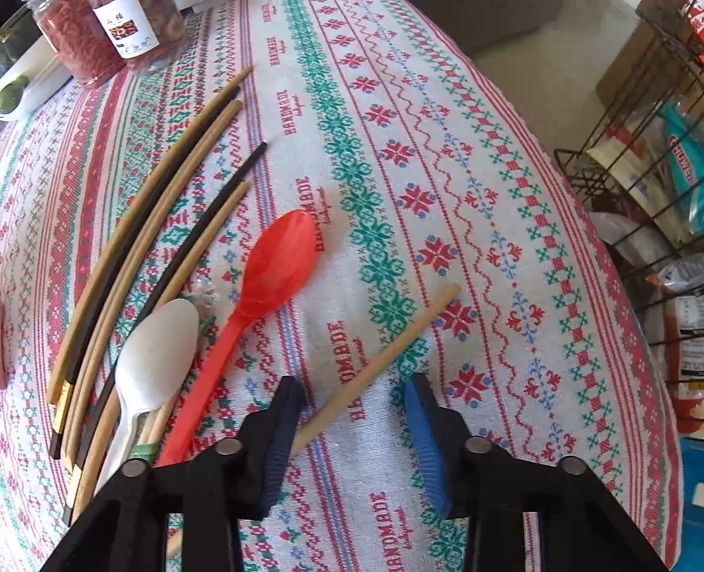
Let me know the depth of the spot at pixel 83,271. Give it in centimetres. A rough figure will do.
14 centimetres.
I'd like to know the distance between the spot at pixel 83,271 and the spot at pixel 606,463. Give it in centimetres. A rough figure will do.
29 centimetres.
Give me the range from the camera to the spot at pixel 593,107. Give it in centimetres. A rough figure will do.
59 centimetres.
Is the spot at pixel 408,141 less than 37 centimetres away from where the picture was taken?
Yes.
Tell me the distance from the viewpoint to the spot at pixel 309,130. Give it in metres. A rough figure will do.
0.15 metres.
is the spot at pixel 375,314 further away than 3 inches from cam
Yes.
